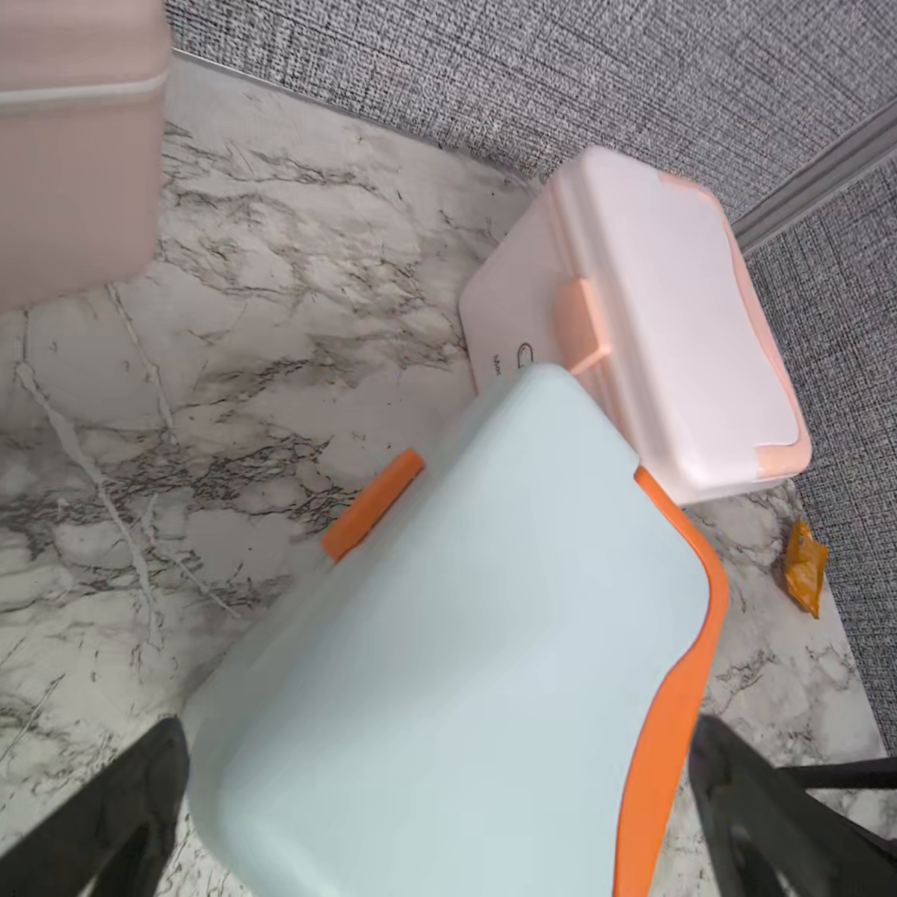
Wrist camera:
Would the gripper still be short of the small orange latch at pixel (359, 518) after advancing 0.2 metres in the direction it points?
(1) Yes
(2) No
2
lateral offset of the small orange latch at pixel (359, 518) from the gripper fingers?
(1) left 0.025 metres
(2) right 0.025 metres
1
